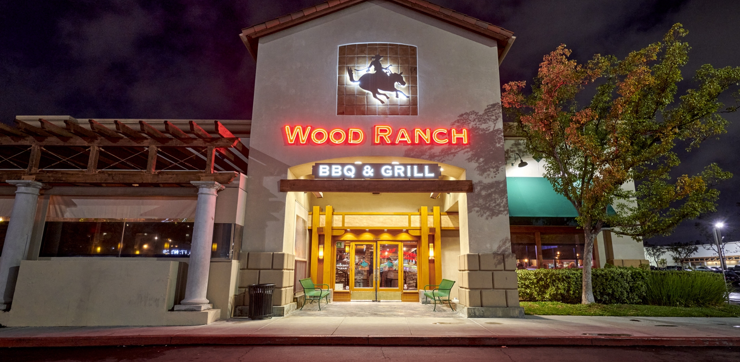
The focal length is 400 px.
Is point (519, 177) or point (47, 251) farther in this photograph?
point (519, 177)

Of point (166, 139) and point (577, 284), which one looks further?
point (577, 284)

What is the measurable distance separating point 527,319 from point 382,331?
15.5 feet

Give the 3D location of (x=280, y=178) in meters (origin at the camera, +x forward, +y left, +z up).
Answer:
(12.74, 2.83, 0.09)

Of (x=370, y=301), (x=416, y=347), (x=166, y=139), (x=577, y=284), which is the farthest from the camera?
(x=370, y=301)

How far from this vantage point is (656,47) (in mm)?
12272

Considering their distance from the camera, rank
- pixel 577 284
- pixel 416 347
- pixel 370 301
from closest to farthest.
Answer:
pixel 416 347 → pixel 577 284 → pixel 370 301

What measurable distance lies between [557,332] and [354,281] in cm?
988

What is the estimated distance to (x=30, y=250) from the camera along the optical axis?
12.0 metres

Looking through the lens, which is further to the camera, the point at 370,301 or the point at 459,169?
the point at 370,301

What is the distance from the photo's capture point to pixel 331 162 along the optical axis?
1290 cm

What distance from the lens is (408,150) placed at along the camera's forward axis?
42.3 feet

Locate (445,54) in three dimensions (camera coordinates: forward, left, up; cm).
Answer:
(1390, -261, 439)

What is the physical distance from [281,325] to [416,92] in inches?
331

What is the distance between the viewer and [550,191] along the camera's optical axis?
15.3m

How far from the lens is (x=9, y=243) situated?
11.1 m

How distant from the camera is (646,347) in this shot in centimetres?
804

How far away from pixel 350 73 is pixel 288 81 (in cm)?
211

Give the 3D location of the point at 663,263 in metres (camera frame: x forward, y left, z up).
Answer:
(61.92, -46.32, -13.01)

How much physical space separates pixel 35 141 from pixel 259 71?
22.3 feet

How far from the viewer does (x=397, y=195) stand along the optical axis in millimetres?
18562

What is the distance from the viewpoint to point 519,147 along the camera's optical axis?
16100 mm

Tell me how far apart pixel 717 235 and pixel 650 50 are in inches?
478
